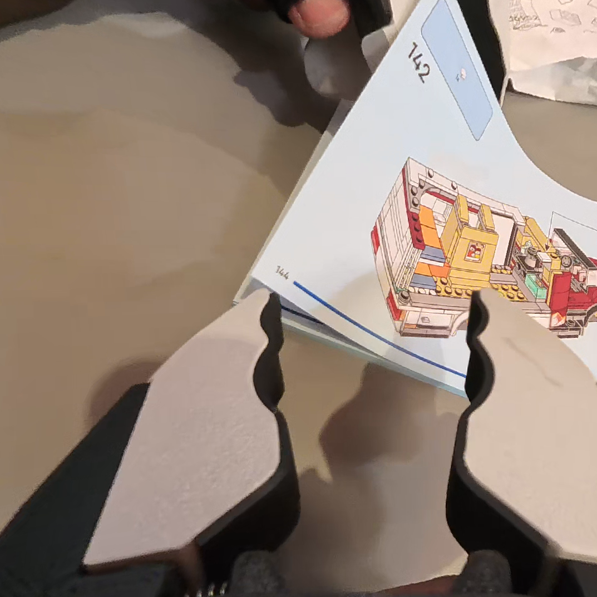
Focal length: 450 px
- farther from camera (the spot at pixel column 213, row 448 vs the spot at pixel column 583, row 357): The spot at pixel column 583, row 357
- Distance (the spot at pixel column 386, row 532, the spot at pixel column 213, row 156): 17 cm
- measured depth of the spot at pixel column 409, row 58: 16 cm
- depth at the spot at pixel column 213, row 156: 21 cm
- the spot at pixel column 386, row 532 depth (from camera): 14 cm
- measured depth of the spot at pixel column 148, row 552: 6 cm
